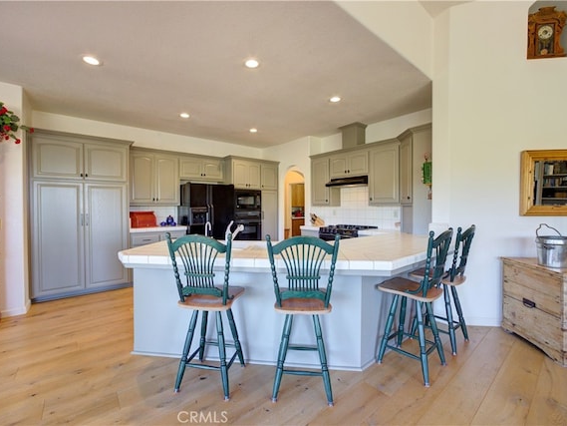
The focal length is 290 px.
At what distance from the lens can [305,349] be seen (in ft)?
6.14

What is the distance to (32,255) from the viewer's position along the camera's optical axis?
3.36m

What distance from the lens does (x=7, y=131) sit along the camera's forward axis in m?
2.75

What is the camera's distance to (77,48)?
229 centimetres

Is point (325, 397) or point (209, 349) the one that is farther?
point (209, 349)

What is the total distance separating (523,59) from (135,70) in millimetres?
3699

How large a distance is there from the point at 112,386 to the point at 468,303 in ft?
10.6

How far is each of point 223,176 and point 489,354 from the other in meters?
4.61

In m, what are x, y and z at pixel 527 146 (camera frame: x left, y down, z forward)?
(-2.31, -0.63, 2.81)

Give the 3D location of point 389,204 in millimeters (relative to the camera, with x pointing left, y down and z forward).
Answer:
(-1535, -131, 4242)

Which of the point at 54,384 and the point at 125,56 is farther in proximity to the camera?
the point at 125,56

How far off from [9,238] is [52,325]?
3.51 ft

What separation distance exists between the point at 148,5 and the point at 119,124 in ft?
10.2

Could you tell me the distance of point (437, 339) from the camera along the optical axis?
214cm

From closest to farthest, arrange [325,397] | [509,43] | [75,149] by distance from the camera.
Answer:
1. [325,397]
2. [509,43]
3. [75,149]

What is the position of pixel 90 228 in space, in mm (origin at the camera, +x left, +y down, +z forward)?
(2611, 215, 3756)

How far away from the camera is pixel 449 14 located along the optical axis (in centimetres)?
292

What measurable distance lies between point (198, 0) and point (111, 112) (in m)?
2.73

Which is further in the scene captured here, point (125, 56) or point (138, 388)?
point (125, 56)

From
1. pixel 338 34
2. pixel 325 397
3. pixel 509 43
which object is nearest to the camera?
pixel 325 397

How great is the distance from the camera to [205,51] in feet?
7.82

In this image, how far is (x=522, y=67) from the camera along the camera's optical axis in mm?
2806

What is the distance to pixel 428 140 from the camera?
3.50 m
